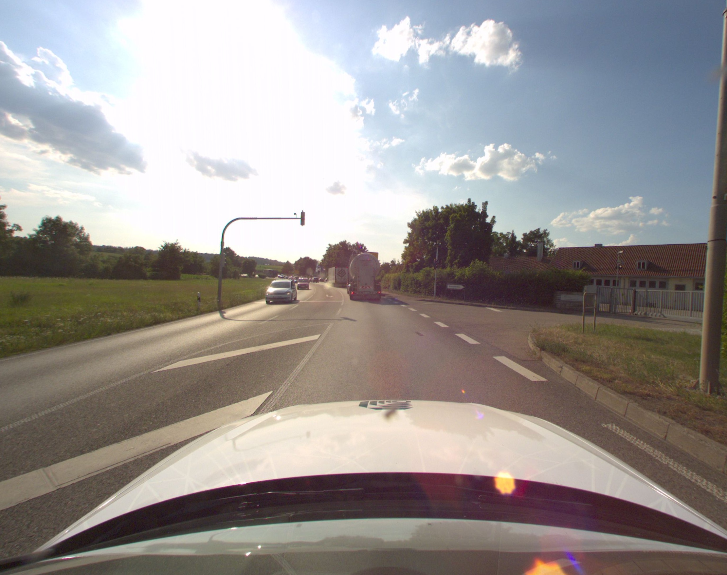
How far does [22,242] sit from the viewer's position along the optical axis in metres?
44.6

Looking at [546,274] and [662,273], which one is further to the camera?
[662,273]

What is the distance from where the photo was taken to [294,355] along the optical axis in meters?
6.79

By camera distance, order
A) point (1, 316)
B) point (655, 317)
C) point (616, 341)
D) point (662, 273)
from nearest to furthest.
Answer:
point (616, 341), point (1, 316), point (655, 317), point (662, 273)

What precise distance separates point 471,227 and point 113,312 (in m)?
27.6

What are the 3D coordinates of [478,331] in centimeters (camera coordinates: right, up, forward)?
(359, -133, 964)

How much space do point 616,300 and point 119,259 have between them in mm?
76136

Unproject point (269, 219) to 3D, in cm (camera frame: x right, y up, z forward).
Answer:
(-590, 429, 2054)

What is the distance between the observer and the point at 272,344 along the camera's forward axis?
8.12 metres

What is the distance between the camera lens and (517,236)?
74067 mm

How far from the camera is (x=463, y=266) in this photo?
104ft

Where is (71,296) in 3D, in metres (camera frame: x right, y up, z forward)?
(-14.38, -0.41, 16.62)

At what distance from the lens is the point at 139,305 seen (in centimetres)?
1465

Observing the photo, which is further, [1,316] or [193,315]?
[193,315]

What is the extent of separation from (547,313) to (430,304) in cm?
756

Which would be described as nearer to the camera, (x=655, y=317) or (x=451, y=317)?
(x=451, y=317)

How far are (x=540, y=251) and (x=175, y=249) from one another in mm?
80755

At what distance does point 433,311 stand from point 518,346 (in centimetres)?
959

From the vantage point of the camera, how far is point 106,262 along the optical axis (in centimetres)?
6278

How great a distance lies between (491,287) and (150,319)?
22261 millimetres

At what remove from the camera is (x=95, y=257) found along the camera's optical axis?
58.7m

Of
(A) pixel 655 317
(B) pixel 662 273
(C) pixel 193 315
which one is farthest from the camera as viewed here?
(B) pixel 662 273

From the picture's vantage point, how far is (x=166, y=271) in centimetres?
7527
